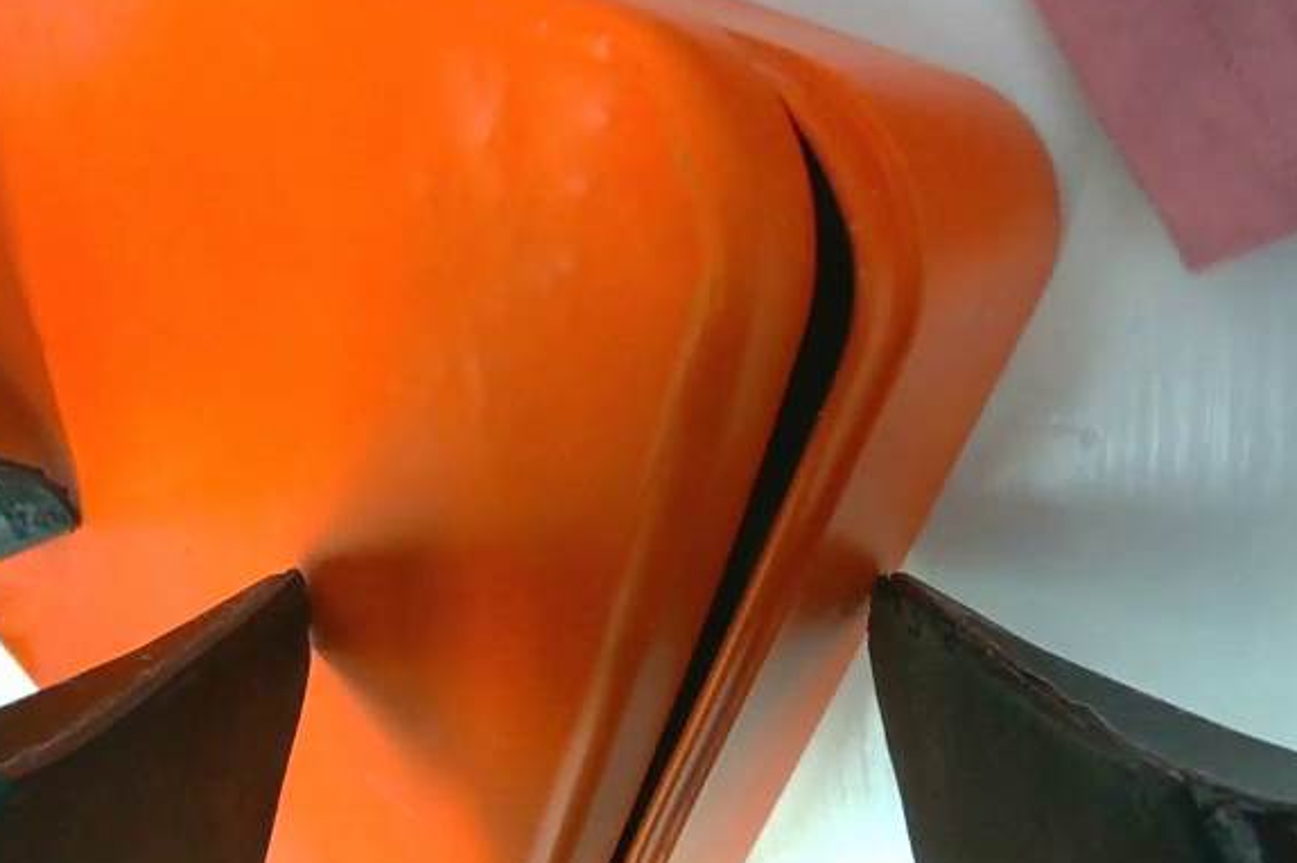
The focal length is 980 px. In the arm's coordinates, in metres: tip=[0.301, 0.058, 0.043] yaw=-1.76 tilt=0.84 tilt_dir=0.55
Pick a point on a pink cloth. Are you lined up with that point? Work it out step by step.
Pink cloth: at (1295, 62)
Spot straight below the gripper: (585, 592)
Gap right in the picture ≈ 0.077 m
Gap up in the picture ≈ 0.074 m
Picture right, in the arm's axes = (cos(yaw), sin(yaw)) = (cos(-1.76), sin(-1.76)) = (-0.188, -0.982)
Picture up, in the arm's axes = (-sin(yaw), cos(yaw)) = (0.982, -0.188)
Move = gap right × picture right + gap up × picture up = 0.077 × (-0.188, -0.982) + 0.074 × (0.982, -0.188) = (0.058, -0.090) m
Goal = tip + move = (0.301, 0.058) + (0.058, -0.090) = (0.359, -0.032) m
Distance to move = √(0.058² + (-0.090)²) = 0.107 m
Lined up (within 0.02 m)? 0.107 ≥ 0.02, so no
